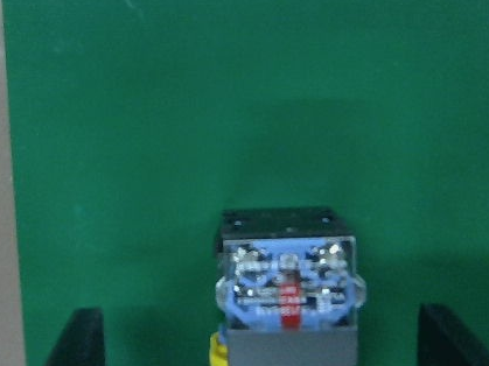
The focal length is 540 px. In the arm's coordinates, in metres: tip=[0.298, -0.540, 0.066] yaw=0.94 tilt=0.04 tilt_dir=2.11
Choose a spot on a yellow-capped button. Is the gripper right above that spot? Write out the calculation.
Yellow-capped button: pixel (218, 354)
Spot straight below the gripper: (258, 321)
Gap right in the picture: about -0.012 m
Gap up in the picture: about -0.004 m
Picture right, in the arm's axes = (cos(yaw), sin(yaw)) = (cos(0.94), sin(0.94)) = (0.590, 0.808)
Picture up, in the arm's axes = (-sin(yaw), cos(yaw)) = (-0.808, 0.590)
Move = gap right * picture right + gap up * picture up = -0.012 * (0.590, 0.808) + (-0.004) * (-0.808, 0.590) = (-0.004, -0.012) m
New position = tip + move = (0.298, -0.540) + (-0.004, -0.012) = (0.294, -0.552) m
Length of the move = sqrt((-0.004)^2 + (-0.012)^2) = 0.013 m
Lined up (within 0.02 m)? 0.013 < 0.02, so yes
